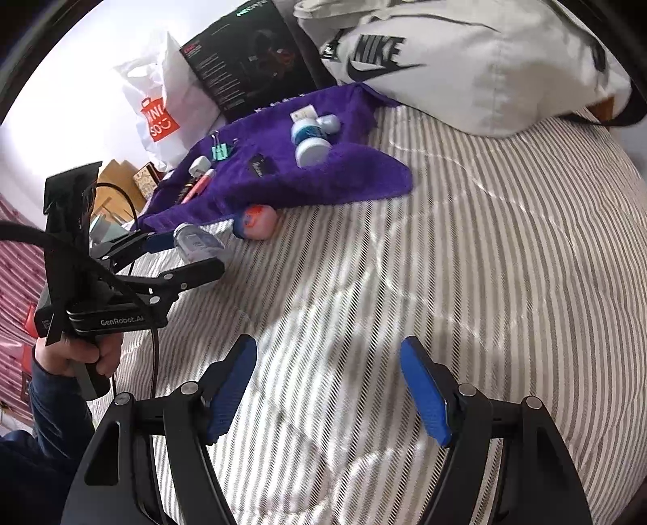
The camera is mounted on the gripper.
Am I right that point (237, 82) is closer to the camera than point (212, 227), or not? Yes or no?
No.
How far into the scene is point (363, 98), counting from the camera? Reply in plain English.
From the lens, point (363, 98) is about 9.7 in away.
What's the depth to point (178, 264)? Reply in plain English.
The distance between the lens and point (178, 264) is 10.2 in.
